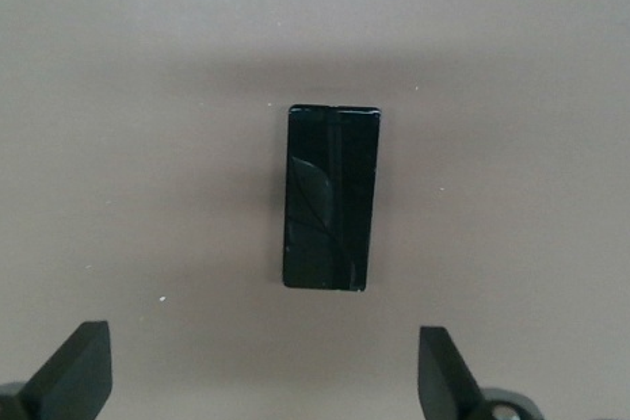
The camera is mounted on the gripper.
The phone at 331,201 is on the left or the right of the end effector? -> right
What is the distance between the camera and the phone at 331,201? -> 16.8 inches
